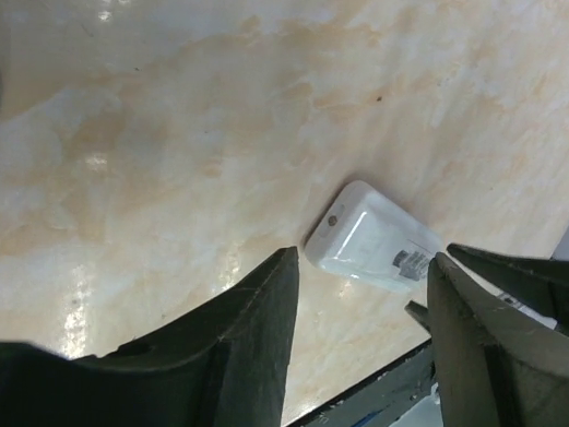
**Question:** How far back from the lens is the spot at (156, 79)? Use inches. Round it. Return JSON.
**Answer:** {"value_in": 6}

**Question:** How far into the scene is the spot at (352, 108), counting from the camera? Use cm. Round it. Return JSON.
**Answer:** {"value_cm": 21}

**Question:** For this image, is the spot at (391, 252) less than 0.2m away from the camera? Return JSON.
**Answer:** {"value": false}

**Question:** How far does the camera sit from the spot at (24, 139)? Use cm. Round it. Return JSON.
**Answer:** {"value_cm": 13}

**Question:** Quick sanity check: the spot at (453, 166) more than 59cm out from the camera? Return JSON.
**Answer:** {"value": false}

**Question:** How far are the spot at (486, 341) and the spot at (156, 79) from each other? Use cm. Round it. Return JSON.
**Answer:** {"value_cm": 12}

